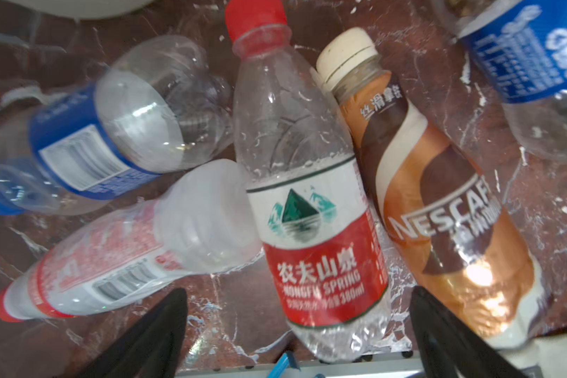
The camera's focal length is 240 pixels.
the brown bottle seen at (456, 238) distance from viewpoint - 10.9cm
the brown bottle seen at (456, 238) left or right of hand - right
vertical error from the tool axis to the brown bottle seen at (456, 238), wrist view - 1.1cm up
